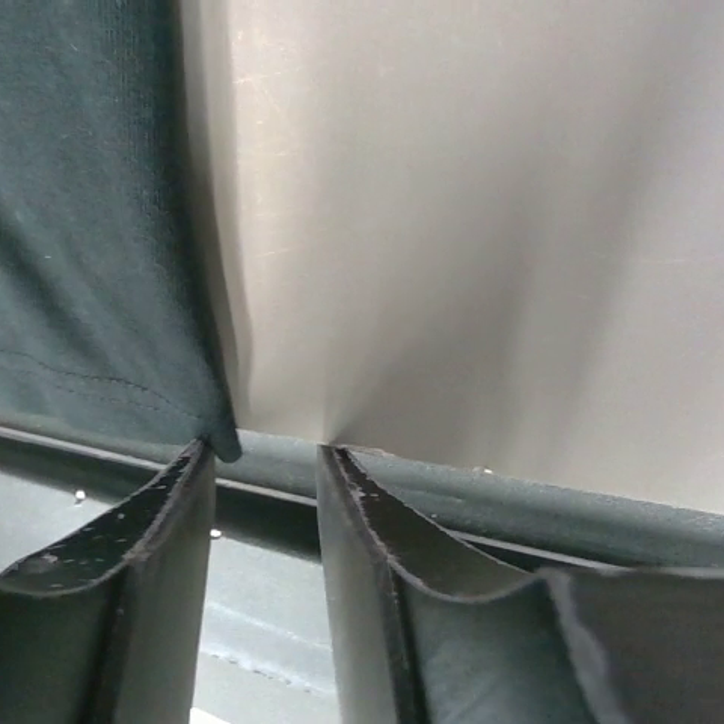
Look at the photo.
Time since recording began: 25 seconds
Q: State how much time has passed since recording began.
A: 25 seconds
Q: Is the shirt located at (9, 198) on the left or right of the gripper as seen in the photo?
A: The shirt located at (9, 198)? left.
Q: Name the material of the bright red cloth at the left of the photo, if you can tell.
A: The cloth at the left isn't bright red but dark green-grey, and it looks like a knit fabric.
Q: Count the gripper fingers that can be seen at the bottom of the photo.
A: Two fingers
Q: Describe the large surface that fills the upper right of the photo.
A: A smooth, pale beige-grey surface
